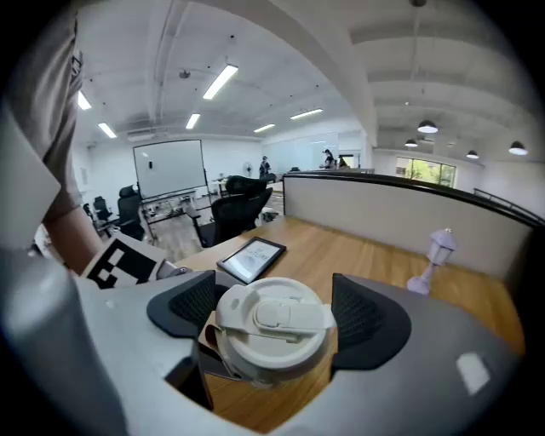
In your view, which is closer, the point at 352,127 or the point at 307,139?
the point at 352,127

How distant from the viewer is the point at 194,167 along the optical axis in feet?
6.830

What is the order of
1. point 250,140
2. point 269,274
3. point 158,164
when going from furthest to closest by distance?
point 250,140, point 158,164, point 269,274

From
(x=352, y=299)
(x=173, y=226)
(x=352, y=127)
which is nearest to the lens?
(x=352, y=299)

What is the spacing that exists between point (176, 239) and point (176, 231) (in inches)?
16.79

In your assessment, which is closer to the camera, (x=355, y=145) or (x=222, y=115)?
(x=355, y=145)

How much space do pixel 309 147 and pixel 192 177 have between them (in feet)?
14.907

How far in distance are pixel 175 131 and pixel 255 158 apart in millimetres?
3759

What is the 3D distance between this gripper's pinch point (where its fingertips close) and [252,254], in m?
0.355

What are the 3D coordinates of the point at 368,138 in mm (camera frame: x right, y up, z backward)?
(3455, 2673, -3563)

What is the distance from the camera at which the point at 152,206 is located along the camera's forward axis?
3.319 meters

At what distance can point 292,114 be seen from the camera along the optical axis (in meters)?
4.300

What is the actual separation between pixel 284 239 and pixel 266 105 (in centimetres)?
534.6

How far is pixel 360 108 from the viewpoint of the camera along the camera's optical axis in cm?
190.4

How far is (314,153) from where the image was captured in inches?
188.02

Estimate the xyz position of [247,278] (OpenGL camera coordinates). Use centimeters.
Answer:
(-6.9, -18.4, -33.7)

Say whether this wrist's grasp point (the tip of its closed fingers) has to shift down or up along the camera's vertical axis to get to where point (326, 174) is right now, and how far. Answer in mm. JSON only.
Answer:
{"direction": "up", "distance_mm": 235}

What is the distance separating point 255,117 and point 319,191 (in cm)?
592.8

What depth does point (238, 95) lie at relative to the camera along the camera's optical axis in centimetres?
319.9

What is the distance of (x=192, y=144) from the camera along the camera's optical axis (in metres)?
1.946

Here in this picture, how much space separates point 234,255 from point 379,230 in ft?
1.919

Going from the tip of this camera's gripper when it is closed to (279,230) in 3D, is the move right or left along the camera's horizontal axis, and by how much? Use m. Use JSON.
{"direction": "right", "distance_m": 0.047}

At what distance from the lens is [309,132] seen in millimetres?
4641

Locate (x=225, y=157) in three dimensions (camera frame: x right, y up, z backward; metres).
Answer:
(-2.031, 2.417, -5.196)

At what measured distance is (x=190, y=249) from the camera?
1778 millimetres

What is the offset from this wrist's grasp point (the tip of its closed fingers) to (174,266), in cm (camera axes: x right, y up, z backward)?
(-9.5, -0.4, -0.5)

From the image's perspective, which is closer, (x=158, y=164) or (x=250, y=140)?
(x=158, y=164)
